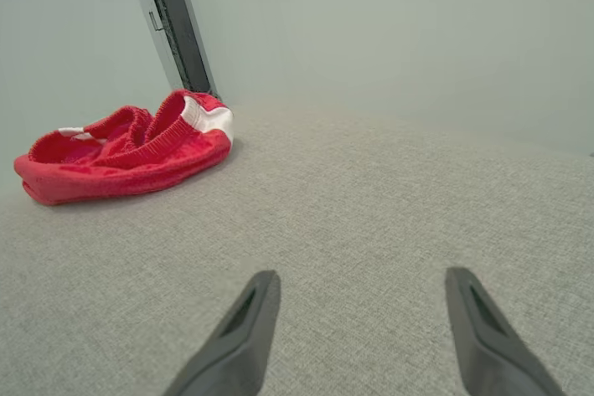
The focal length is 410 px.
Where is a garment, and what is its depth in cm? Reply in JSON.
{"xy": [130, 155], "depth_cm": 35.6}
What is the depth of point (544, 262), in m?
0.217
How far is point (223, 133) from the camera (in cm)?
37.3
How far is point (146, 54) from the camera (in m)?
0.855
